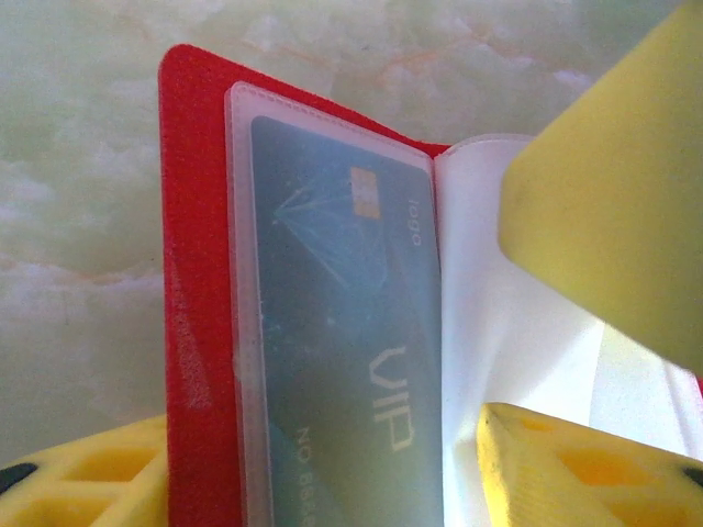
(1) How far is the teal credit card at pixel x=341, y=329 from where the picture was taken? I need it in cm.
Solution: 8.4
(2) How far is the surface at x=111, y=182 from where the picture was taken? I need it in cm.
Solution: 9.9
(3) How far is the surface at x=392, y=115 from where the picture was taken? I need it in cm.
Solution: 12.6
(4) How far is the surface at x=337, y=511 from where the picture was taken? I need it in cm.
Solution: 7.7
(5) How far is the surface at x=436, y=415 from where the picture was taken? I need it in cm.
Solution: 9.7
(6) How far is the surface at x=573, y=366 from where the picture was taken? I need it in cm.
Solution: 11.5
